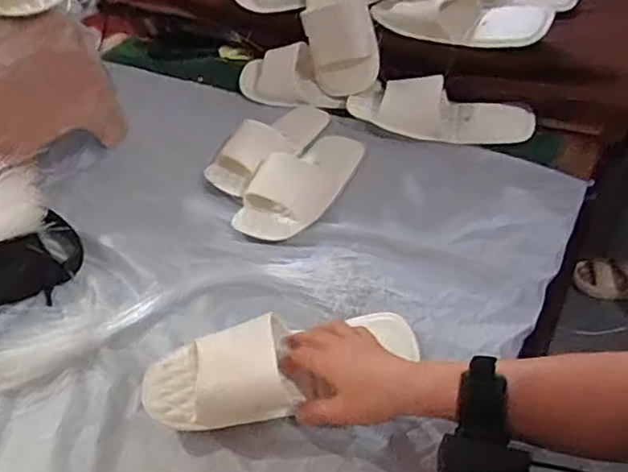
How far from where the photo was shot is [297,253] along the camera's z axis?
73.5 centimetres

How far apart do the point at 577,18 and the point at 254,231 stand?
23.90 inches

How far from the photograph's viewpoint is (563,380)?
495 millimetres

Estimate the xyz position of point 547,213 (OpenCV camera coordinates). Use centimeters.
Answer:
(29.3, -2.9, 76.0)

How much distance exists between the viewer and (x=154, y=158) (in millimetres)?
935

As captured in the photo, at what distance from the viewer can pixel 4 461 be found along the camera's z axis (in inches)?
22.68

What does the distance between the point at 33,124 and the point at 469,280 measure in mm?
615

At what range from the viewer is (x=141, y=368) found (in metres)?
0.642

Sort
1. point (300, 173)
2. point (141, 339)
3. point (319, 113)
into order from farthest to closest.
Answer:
point (319, 113) > point (300, 173) > point (141, 339)

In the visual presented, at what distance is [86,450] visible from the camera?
0.580 meters

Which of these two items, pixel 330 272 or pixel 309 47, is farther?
pixel 309 47

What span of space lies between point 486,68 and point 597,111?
166 mm

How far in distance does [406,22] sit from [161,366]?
62.1 centimetres

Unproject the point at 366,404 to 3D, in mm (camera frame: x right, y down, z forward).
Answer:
(46, 148, 530)

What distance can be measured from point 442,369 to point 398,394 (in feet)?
0.155

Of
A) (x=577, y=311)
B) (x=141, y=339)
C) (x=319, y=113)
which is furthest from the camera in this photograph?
(x=577, y=311)

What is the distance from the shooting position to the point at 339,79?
97.6 centimetres

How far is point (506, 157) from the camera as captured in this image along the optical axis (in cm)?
84.2

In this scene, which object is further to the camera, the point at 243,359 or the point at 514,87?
the point at 514,87

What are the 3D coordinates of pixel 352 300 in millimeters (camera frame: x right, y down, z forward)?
(43, 72, 681)

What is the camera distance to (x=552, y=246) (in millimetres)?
721

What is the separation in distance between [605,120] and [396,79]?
309 mm

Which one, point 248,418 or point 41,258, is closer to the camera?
point 248,418
